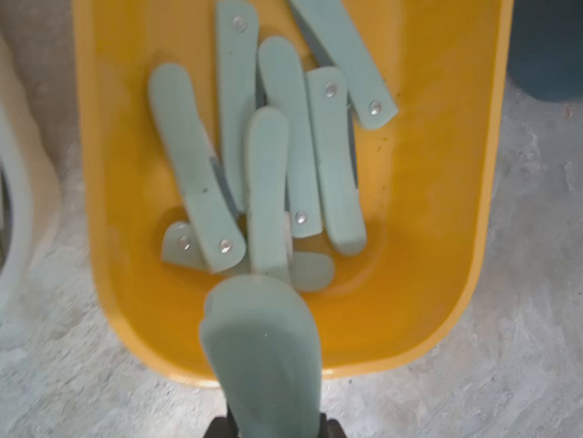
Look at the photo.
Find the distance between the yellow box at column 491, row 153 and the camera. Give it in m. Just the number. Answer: 0.154
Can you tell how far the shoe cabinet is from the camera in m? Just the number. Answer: Not found.
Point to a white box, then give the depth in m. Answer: column 17, row 191, 0.102 m
